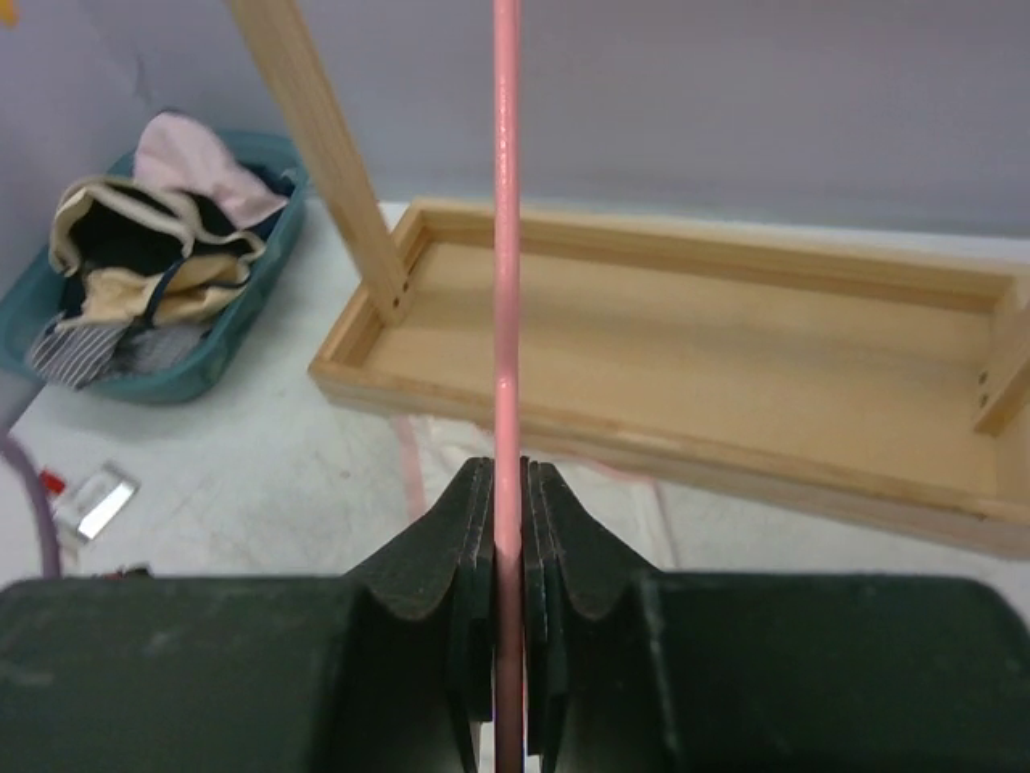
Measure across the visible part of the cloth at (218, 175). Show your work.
True span ≈ 17.2 cm
Opposite edges: (140, 137), (283, 207)
Span in pixels = √((283 - 140)² + (207 - 137)²) = 159 px
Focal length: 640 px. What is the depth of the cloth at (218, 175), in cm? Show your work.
Depth = focal length × true span / span in pixels = 640 × 17.2 / 159 = 69.2 cm
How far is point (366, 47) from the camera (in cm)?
64.7
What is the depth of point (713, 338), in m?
0.565
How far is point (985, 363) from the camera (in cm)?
47.4
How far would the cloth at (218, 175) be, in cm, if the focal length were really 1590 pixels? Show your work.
Depth = focal length × true span / span in pixels = 1590 × 17.2 / 159 = 172.0 cm
